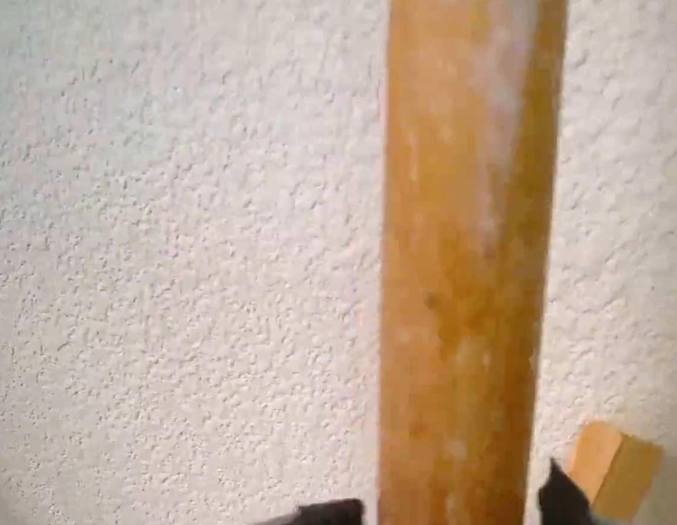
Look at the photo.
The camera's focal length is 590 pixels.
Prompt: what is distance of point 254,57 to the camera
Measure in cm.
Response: 17.2 cm

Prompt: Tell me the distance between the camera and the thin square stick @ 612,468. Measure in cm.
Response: 15.5 cm

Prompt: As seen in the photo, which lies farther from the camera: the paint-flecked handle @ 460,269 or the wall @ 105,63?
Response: the wall

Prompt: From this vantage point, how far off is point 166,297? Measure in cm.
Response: 20.9 cm

